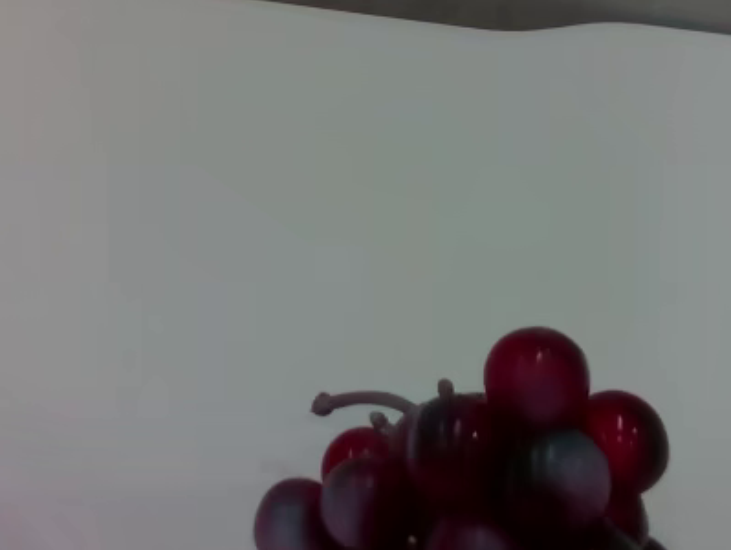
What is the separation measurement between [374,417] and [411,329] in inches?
2.48

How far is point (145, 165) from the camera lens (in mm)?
389

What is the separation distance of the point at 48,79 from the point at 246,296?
0.164 metres

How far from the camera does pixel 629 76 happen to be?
45.2 cm

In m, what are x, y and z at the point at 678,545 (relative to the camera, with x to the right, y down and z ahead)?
(0.072, 0.062, 0.262)

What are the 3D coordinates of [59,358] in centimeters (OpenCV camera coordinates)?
(-8.5, 2.3, 30.5)

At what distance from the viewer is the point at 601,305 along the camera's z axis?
33.3 centimetres

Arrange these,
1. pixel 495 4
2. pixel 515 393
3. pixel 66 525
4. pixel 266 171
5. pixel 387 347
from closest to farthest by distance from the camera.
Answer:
pixel 515 393
pixel 66 525
pixel 387 347
pixel 266 171
pixel 495 4

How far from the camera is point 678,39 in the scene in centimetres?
47.9

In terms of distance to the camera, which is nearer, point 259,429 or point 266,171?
point 259,429

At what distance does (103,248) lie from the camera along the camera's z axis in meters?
0.348

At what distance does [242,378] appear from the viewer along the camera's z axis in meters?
0.301

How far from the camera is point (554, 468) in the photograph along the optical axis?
210 mm

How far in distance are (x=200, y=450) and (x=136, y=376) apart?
0.112 feet

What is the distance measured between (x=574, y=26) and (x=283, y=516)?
31.9 cm

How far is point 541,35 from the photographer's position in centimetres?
48.1

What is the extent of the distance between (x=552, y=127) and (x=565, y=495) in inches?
9.19

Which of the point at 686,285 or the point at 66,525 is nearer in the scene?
the point at 66,525

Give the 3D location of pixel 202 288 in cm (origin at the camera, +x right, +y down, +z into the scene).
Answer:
(-4.9, 0.4, 33.3)

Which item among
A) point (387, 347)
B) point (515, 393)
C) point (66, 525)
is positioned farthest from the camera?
point (387, 347)

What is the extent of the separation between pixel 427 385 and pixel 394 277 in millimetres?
49

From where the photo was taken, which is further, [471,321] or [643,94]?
[643,94]

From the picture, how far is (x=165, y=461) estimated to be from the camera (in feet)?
0.904
